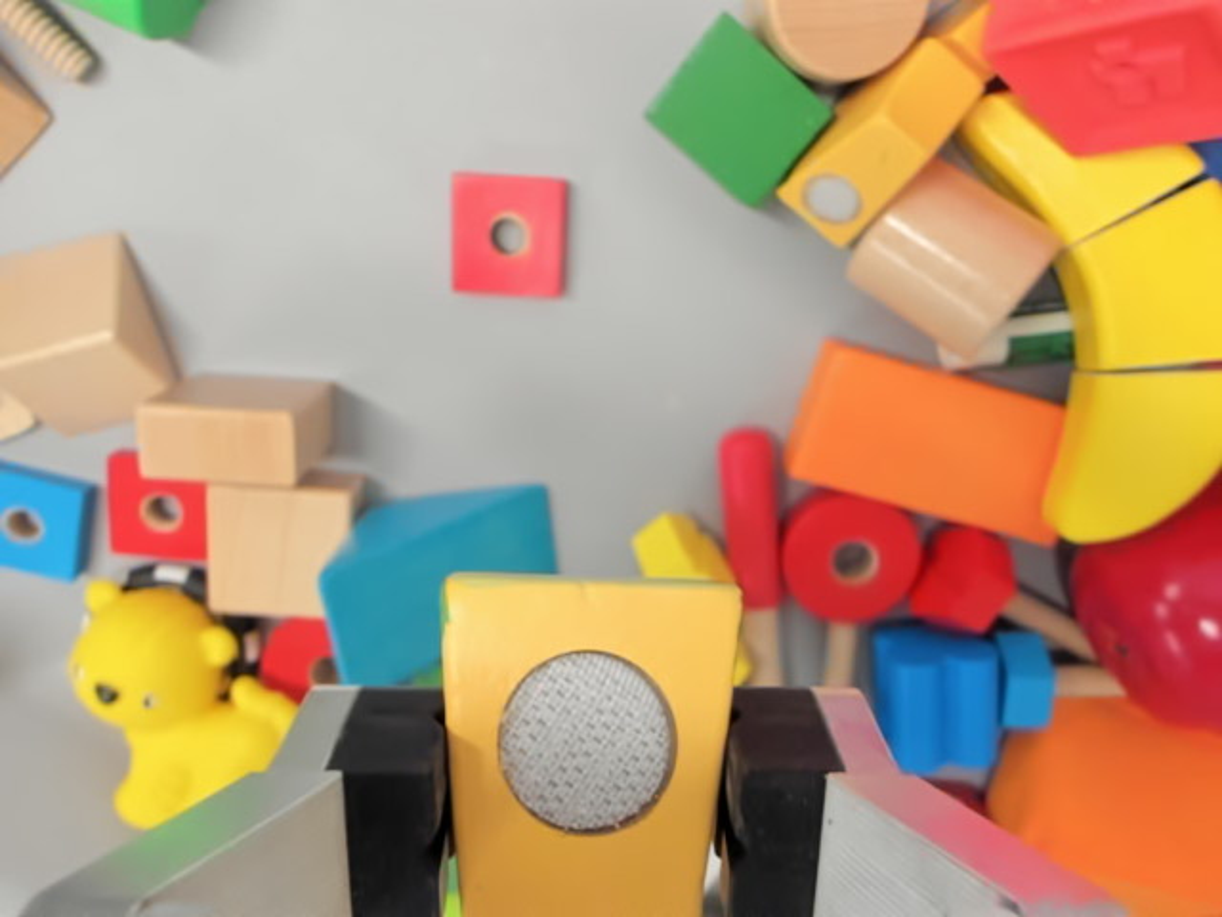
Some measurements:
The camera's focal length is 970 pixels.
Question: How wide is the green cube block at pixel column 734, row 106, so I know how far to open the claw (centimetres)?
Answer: 4.1

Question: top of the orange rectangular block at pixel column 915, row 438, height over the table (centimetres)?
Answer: 2.3

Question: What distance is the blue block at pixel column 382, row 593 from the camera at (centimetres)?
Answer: 28.8

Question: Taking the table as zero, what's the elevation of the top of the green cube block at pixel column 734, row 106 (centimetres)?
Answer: 3.5

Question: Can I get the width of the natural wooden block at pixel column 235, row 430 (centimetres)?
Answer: 5.6

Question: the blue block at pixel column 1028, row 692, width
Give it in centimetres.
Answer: 1.7

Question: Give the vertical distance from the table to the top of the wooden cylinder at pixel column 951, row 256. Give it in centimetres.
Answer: 5.2

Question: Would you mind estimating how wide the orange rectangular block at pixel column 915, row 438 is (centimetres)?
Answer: 4.6

